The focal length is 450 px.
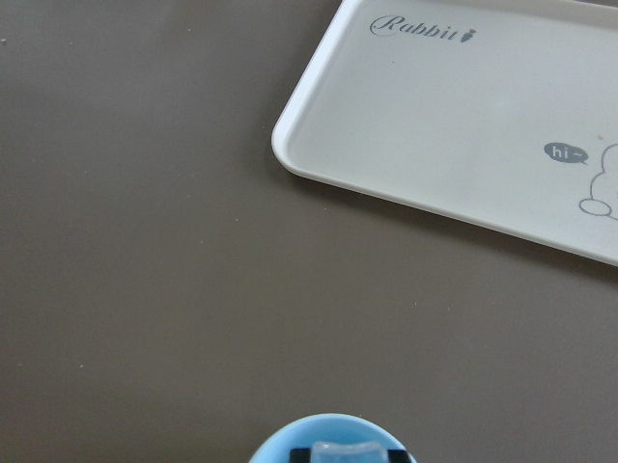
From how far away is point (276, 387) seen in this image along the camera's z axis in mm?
268

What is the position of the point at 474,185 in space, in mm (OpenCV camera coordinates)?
(114, -31, 310)

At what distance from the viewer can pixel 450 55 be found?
36.5cm

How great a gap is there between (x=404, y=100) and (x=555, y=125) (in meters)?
0.111

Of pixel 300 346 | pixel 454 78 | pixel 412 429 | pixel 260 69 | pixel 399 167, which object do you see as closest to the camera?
pixel 412 429

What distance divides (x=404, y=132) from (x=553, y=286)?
148 millimetres

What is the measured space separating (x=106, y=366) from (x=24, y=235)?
0.432ft

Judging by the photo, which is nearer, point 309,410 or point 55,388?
point 309,410

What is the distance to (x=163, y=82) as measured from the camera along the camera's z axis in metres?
0.395

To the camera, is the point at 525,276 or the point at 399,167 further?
the point at 399,167

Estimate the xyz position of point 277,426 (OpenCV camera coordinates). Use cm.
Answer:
(-1.9, 11.4, 25.8)

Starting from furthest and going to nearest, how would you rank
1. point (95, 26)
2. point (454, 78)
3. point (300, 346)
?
point (95, 26), point (454, 78), point (300, 346)

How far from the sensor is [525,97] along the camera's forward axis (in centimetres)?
33.7

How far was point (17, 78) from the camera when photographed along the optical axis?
422mm

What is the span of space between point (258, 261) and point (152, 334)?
0.273 feet

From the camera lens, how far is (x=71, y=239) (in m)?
0.333

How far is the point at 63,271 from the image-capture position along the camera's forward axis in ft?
1.054

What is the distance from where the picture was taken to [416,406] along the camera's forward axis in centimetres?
25.3

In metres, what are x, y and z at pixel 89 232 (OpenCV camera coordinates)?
(-0.165, 0.002, 0.333)

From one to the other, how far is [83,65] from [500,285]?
40.7 centimetres

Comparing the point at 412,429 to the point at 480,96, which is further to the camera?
the point at 480,96

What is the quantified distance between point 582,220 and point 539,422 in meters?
0.131

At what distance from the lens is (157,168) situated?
1.157 ft
